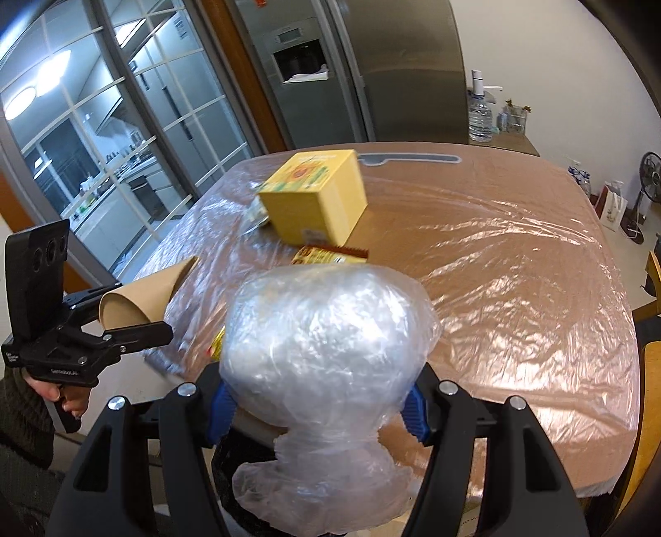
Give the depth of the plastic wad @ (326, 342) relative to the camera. 6.8 cm
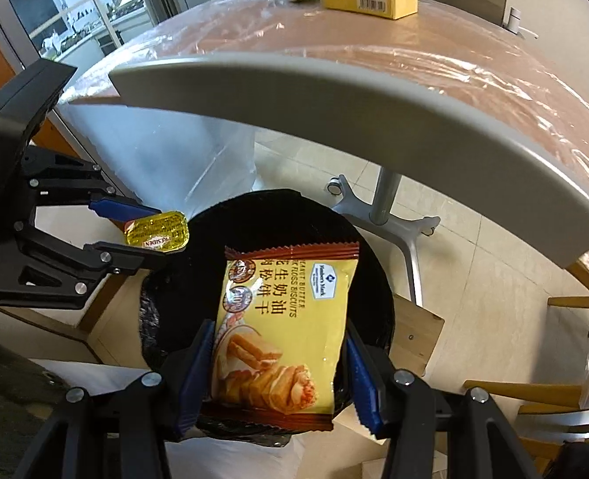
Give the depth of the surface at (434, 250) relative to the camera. 93.4 cm
